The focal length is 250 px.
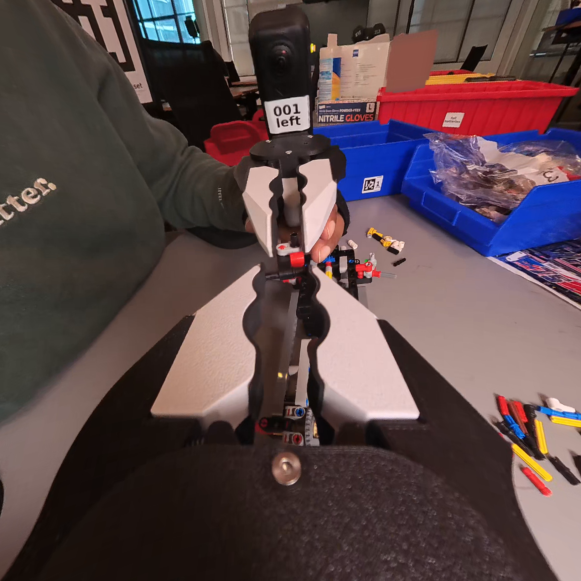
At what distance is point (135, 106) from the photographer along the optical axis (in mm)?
325

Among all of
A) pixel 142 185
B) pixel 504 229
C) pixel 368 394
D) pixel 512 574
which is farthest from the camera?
pixel 142 185

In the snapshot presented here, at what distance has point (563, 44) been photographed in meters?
3.864

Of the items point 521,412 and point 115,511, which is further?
point 521,412

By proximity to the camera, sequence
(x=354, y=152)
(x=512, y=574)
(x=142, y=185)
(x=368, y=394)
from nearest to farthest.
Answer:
1. (x=512, y=574)
2. (x=368, y=394)
3. (x=142, y=185)
4. (x=354, y=152)

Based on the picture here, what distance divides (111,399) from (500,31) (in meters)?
8.123

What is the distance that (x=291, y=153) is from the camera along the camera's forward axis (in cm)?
21.6

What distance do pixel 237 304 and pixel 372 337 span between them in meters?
0.052

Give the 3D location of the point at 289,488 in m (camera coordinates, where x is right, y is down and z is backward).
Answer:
(0.000, 0.037, -0.047)

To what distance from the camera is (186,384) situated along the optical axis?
69 millimetres

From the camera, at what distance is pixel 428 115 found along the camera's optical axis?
2.108 ft

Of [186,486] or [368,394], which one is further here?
[368,394]

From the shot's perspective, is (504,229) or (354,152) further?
(354,152)

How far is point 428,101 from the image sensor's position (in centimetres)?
62.5

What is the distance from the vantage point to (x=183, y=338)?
84 millimetres

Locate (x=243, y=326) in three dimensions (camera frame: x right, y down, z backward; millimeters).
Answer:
(-17, 13, -90)

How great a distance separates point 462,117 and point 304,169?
0.686 m

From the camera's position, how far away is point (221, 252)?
1.310 ft

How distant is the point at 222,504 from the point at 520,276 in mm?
415

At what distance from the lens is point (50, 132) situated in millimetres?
232

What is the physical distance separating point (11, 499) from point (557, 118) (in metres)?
5.175

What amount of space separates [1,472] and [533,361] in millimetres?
448

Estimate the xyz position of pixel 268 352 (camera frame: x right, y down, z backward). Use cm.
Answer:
(-2.3, 6.3, -25.6)
